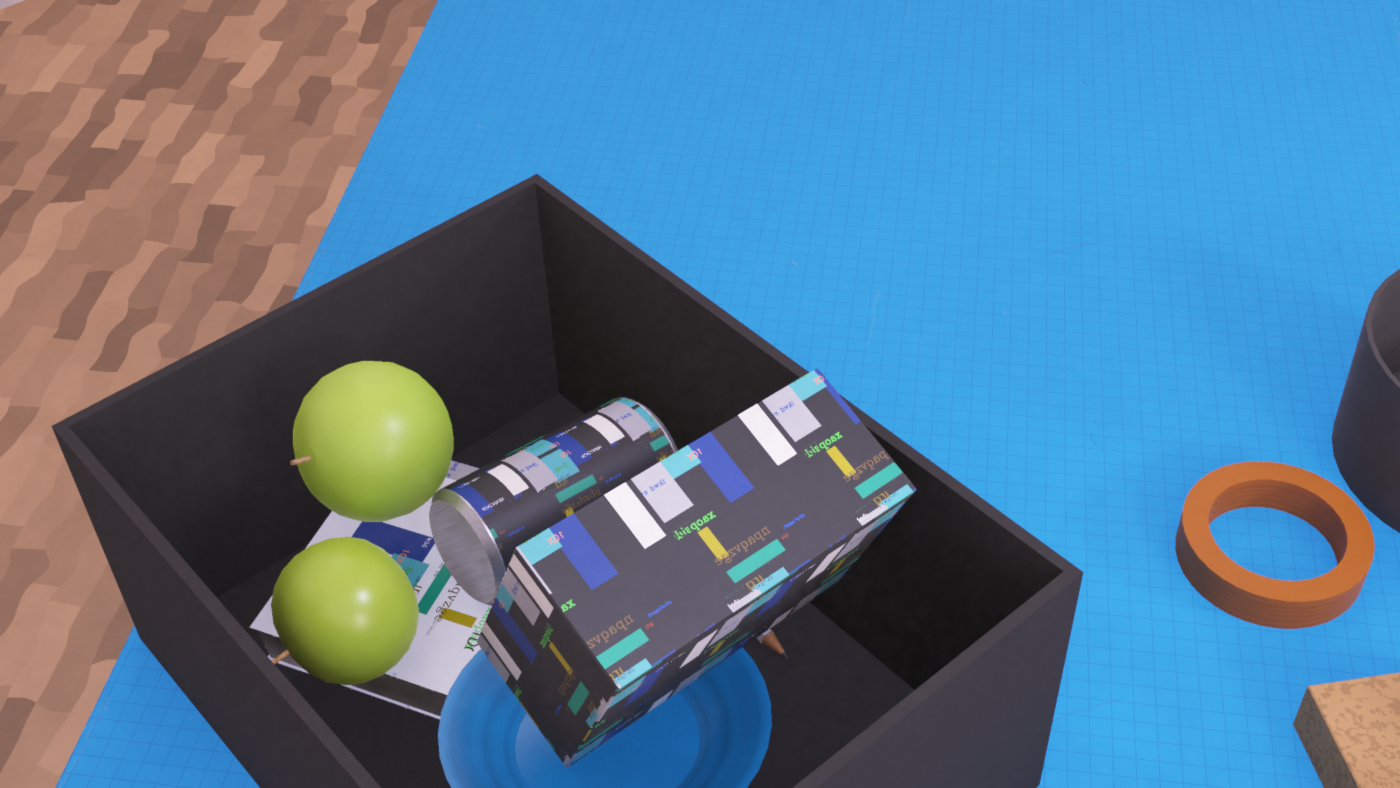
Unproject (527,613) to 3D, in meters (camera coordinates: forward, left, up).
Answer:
(0.717, 0.073, -0.093)

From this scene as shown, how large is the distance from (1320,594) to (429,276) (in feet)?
1.706

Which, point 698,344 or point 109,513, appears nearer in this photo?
point 109,513

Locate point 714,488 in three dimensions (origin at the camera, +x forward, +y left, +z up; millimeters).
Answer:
(734, -6, -41)

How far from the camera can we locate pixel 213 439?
0.901 metres

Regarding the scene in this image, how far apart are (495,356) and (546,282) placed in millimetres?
54

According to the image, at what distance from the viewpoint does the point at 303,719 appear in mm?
704

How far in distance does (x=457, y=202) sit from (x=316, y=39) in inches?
62.06

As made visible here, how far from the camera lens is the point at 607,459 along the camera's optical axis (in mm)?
867

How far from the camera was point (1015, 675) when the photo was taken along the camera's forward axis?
0.761 m

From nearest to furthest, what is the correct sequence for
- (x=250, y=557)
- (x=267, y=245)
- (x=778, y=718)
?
1. (x=778, y=718)
2. (x=250, y=557)
3. (x=267, y=245)

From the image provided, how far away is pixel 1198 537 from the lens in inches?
37.54

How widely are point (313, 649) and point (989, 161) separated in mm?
666

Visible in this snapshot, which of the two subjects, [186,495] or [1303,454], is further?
[1303,454]

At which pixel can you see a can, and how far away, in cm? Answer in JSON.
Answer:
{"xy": [540, 489], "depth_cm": 84.6}

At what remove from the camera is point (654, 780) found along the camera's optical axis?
2.549 ft

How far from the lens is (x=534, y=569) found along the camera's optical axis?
2.275ft

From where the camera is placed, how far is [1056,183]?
1228 millimetres
